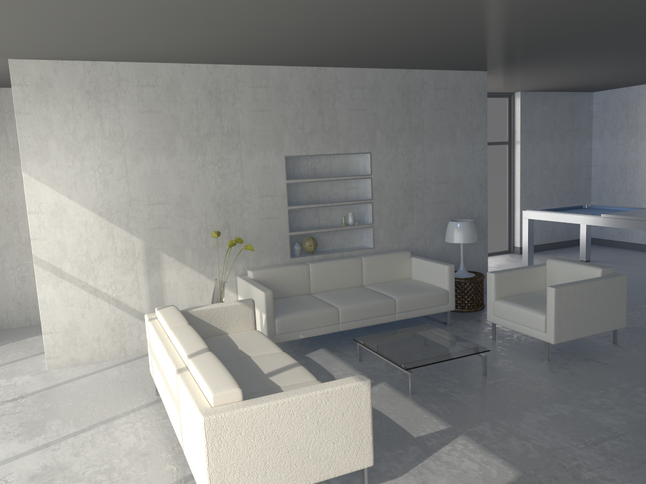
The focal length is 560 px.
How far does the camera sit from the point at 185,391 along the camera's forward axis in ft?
8.62

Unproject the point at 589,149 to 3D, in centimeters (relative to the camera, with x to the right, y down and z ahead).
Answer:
(438, -152, 919)

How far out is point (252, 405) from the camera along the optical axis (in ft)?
7.89

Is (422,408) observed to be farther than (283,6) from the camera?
Yes

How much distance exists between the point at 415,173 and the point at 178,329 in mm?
3389

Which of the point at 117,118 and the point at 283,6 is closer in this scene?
the point at 283,6

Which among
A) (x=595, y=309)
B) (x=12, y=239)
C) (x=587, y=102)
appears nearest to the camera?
(x=595, y=309)

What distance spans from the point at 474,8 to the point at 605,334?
3061 mm

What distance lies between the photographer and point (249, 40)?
4025mm

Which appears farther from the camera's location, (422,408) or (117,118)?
(117,118)

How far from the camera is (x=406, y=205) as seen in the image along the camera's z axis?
5.92 m

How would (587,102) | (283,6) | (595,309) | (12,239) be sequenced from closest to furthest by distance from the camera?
(283,6)
(595,309)
(12,239)
(587,102)

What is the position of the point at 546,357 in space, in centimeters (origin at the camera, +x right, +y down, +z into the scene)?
(173, 89, 432)

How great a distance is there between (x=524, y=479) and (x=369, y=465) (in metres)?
0.80

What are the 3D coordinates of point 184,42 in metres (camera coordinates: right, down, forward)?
(-0.99, -1.43, 4.01)

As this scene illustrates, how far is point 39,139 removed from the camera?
4432 mm

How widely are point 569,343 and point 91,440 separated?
147 inches

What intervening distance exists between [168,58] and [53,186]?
1394 millimetres

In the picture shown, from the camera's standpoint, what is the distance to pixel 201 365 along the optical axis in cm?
274

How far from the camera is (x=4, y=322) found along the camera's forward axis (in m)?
5.94

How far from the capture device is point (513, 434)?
127 inches

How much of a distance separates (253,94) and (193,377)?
309 centimetres

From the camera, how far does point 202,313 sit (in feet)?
13.4
